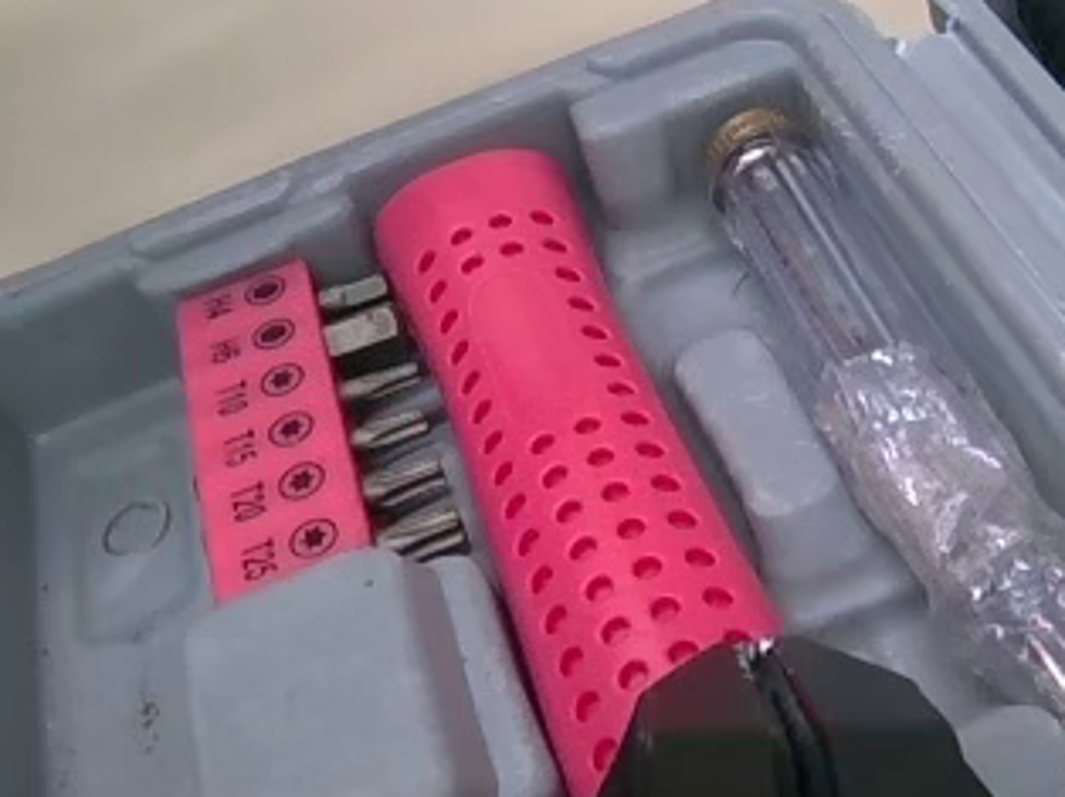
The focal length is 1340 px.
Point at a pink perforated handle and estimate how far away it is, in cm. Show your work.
Position in the image: (557, 469)
Opposite edges: (476, 501), (678, 431)
Size in pixels = √((678 − 476)² + (501 − 431)²) = 214 px
Actual size ≈ 2.0 cm
Distance from the camera = focal length × actual size / size in pixels = 1340 × 2.0 / 214 = 12.5 cm
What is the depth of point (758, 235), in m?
0.14
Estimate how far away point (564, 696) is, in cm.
11.3
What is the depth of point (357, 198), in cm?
15.6
